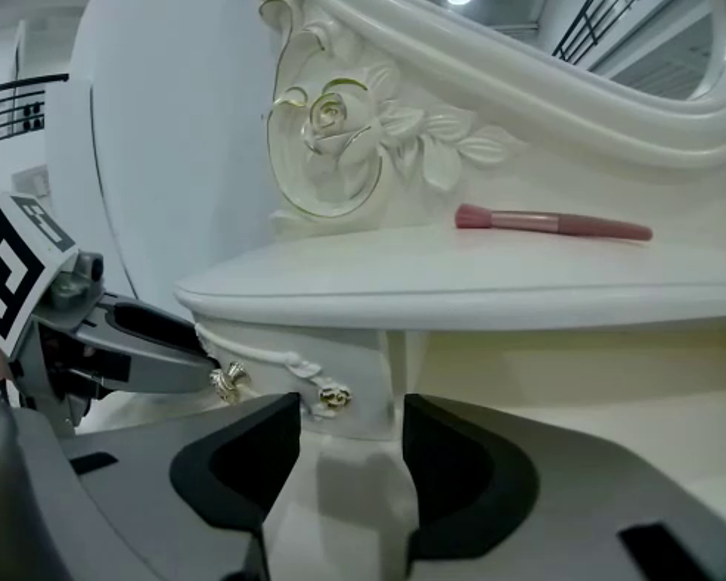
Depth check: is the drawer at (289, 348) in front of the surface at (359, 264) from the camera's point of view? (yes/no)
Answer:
yes
